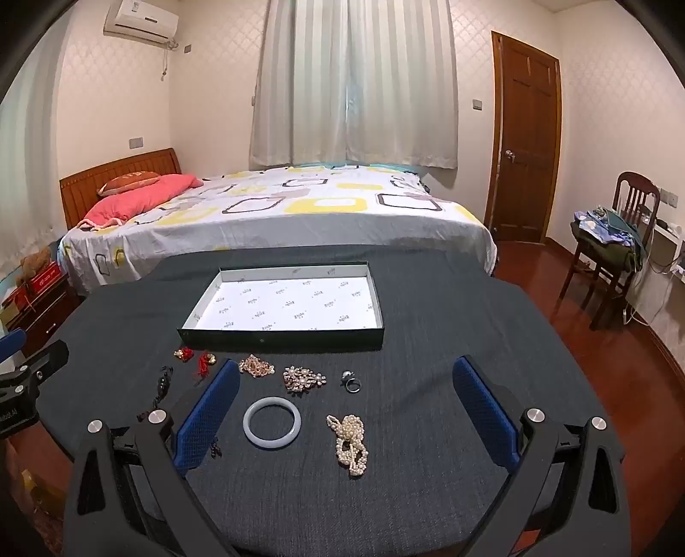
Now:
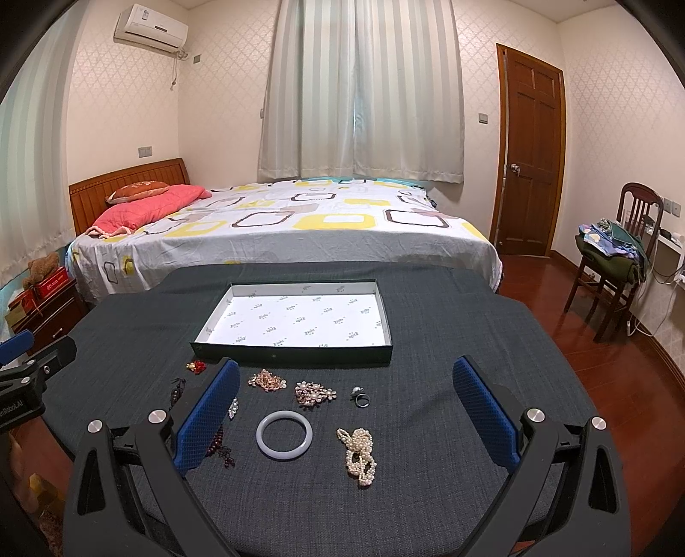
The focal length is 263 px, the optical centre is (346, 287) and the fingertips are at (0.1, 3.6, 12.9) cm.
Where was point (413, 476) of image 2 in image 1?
[407, 464]
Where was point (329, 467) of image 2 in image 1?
[319, 456]
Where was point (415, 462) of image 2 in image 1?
[410, 450]
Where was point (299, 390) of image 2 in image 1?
[287, 376]
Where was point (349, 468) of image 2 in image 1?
[339, 457]
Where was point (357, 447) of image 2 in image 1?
[348, 434]
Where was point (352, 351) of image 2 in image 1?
[343, 334]
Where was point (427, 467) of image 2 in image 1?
[422, 455]
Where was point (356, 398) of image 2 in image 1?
[346, 383]
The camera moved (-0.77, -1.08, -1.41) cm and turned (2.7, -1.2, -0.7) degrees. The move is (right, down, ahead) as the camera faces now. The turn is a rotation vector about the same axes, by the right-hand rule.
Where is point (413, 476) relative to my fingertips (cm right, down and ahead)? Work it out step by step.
Same point in image 1: (407, 464)
Lens distortion: too large to triangulate
Depth by eye: about 22.8 cm
Right of the camera: about 7.4 cm
Down from the camera: about 20.8 cm
Offset = (right, down, depth) - fingertips = (7.4, 20.8, 22.8) - (0.1, 3.6, 12.9) = (7.3, 17.2, 9.9) cm
Between the fingers? no
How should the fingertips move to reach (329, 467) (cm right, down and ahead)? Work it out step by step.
Same point in image 1: (319, 456)
Lens distortion: too large to triangulate
Depth by eye: about 24.4 cm
Right of the camera: about -1.9 cm
Down from the camera: about 20.2 cm
Offset = (right, down, depth) - fingertips = (-1.9, 20.2, 24.4) - (0.1, 3.6, 12.9) = (-2.0, 16.6, 11.5) cm
Between the fingers? no
